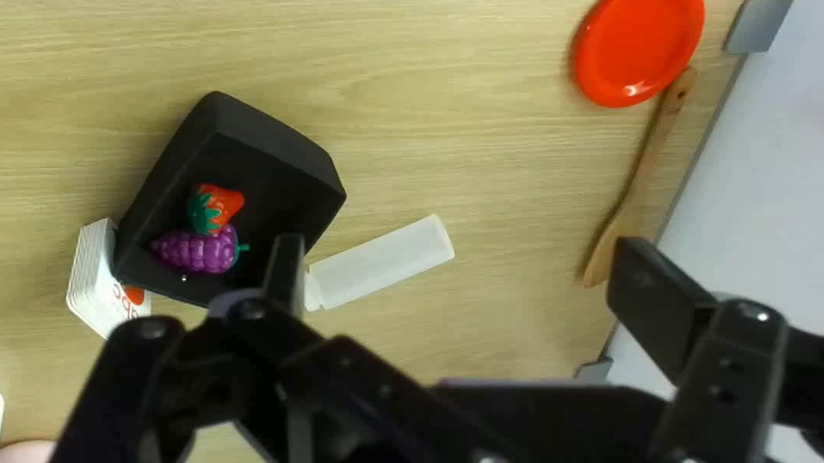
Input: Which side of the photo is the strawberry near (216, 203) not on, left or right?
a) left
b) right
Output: b
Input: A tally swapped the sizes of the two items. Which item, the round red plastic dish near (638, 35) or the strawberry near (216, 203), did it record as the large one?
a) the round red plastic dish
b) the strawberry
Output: b
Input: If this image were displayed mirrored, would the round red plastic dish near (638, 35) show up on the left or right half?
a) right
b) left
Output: b
